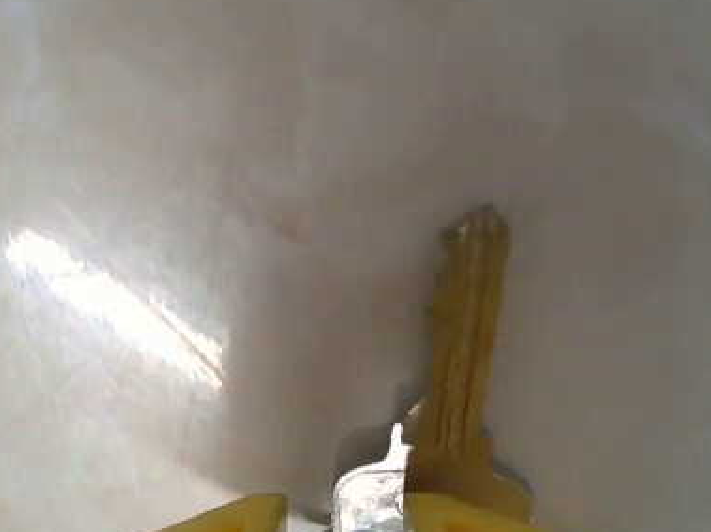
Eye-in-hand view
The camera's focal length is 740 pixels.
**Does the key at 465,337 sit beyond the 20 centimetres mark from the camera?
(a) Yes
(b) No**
(b)

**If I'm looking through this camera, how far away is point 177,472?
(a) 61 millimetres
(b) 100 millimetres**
(b)

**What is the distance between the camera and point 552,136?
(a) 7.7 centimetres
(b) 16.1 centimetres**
(a)

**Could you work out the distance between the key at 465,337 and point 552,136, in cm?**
2.5 centimetres.

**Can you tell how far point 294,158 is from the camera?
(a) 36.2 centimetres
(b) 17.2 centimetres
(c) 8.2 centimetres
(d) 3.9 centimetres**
(c)

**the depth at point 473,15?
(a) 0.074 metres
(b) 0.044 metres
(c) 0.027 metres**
(a)

